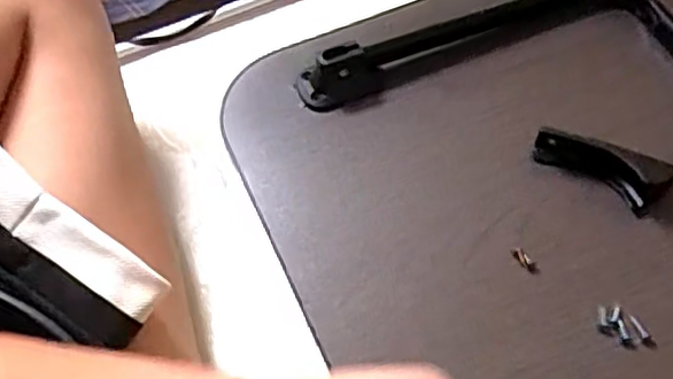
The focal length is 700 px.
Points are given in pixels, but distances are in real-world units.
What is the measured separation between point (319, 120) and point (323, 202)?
0.067 m

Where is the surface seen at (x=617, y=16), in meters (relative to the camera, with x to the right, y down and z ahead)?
(0.206, -0.127, 0.515)

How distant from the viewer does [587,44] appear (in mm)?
509

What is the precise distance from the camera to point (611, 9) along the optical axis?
1.694 ft

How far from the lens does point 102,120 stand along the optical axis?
15.49 inches

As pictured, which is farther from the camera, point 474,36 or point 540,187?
point 474,36

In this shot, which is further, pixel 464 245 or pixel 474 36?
pixel 474 36

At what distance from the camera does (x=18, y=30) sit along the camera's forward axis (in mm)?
377

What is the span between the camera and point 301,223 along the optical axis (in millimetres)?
436

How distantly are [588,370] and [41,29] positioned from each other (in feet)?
1.177

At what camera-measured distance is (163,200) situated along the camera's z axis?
432mm

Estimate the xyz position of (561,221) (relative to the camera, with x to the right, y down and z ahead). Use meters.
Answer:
(0.138, 0.019, 0.431)

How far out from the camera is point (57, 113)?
0.377 metres

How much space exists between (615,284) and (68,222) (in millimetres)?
301

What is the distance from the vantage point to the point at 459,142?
467 mm

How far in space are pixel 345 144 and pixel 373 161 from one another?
0.90 inches

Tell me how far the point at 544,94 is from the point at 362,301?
20.3cm

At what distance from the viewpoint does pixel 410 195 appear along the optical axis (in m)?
0.444

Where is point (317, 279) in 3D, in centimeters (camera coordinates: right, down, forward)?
(-1.1, 5.4, 41.7)

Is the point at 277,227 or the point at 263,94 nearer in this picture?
the point at 277,227

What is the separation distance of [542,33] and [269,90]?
0.666ft

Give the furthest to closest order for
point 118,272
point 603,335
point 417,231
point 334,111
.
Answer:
point 334,111 → point 417,231 → point 603,335 → point 118,272

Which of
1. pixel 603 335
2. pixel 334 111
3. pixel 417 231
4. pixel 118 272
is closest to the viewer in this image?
pixel 118 272
